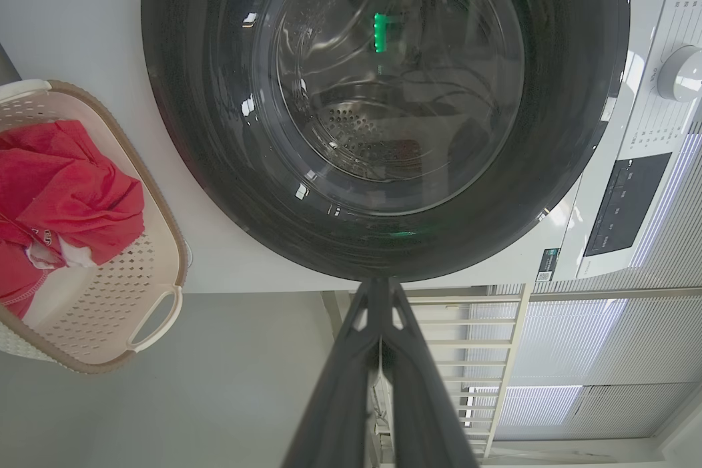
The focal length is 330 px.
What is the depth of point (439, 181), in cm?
41.9
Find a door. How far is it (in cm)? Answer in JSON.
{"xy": [219, 166], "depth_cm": 37.9}
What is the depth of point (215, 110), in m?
0.347
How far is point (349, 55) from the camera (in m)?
0.380
